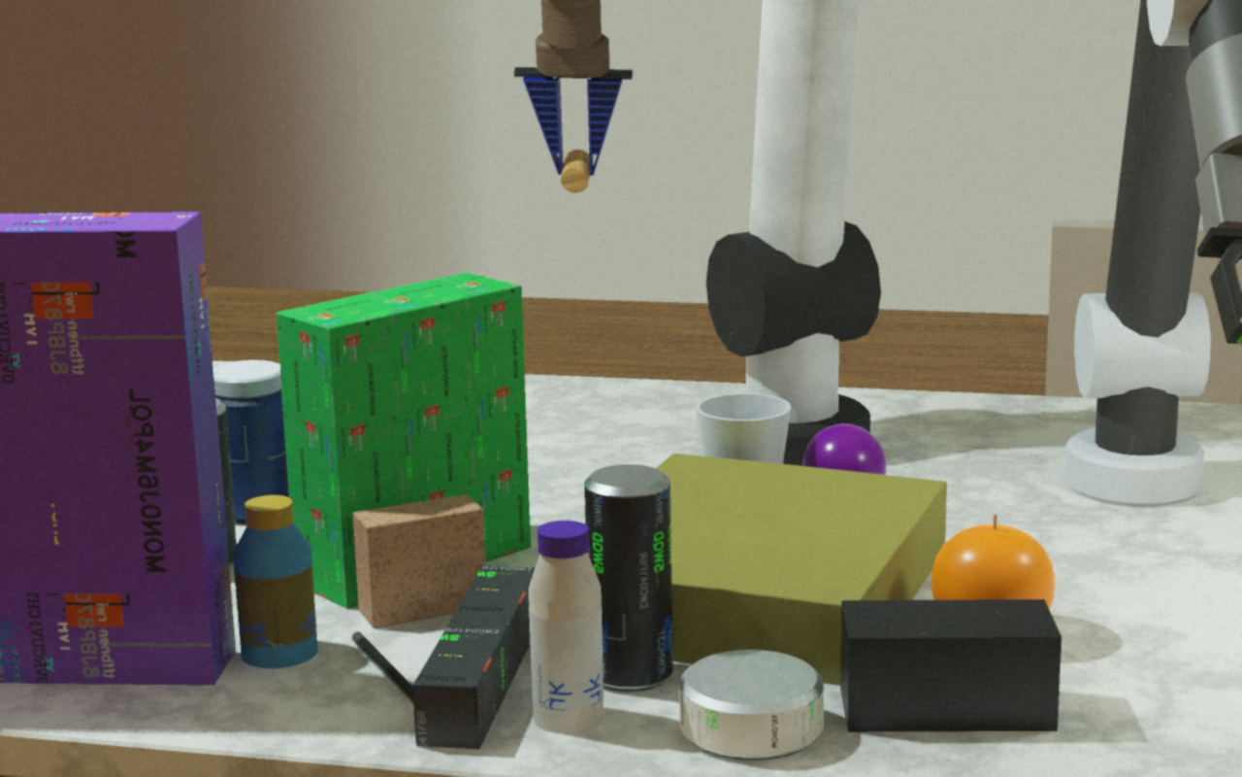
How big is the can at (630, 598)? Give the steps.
Actual span: about 14.0 cm
Edges: (626, 464), (633, 690)
Span in the image = sqrt((633 - 626)^2 + (690 - 464)^2) = 226 px
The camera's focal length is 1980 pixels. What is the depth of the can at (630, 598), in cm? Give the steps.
Distance = focal length * actual span / span in the image = 1980 * 14.0 / 226 = 122.7 cm
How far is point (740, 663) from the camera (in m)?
1.18
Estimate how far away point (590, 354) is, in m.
5.42
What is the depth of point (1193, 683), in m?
1.22
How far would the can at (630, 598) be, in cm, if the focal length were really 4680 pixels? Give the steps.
Distance = focal length * actual span / span in the image = 4680 * 14.0 / 226 = 289.9 cm
